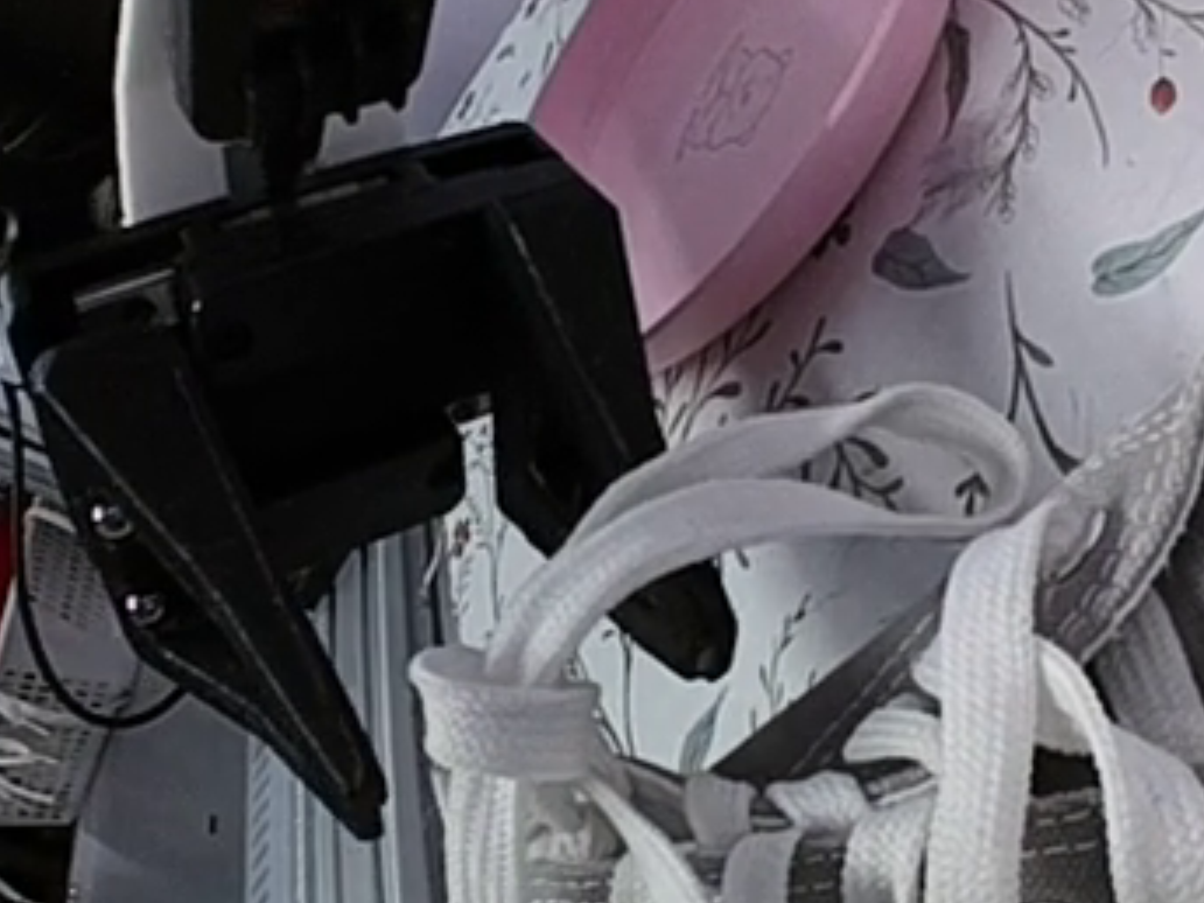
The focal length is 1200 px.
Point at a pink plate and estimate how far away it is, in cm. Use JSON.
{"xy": [740, 75], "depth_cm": 33.0}
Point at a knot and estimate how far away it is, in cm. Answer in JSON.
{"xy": [530, 733], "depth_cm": 12.3}
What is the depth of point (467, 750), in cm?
12.4
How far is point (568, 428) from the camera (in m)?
0.183
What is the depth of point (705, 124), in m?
0.336
